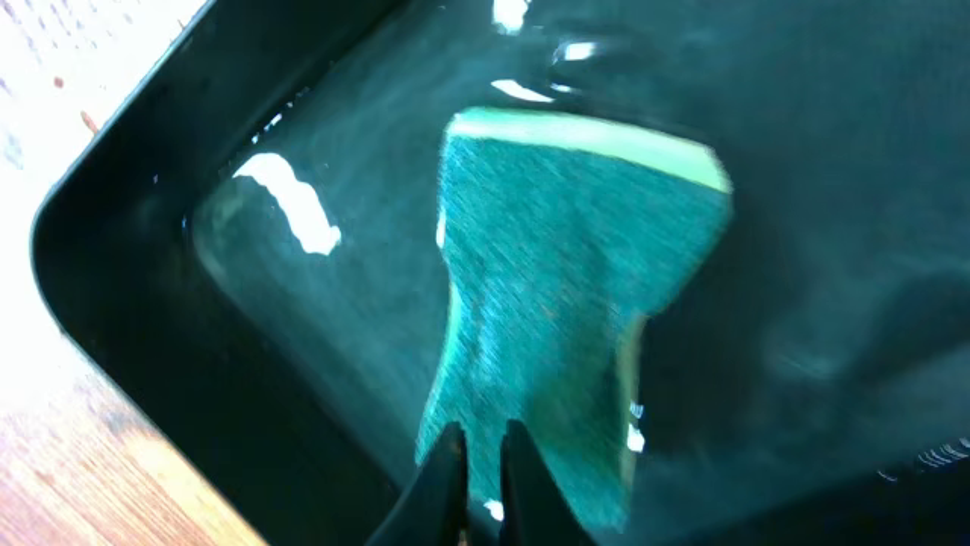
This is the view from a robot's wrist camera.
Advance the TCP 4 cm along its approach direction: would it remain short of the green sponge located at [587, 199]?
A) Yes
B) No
B)

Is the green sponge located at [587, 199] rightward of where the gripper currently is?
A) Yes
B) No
A)

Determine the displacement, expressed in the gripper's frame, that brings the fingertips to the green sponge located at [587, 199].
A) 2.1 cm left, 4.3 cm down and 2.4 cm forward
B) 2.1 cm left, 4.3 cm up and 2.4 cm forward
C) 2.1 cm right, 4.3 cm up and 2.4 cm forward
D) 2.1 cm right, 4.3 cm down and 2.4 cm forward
C)

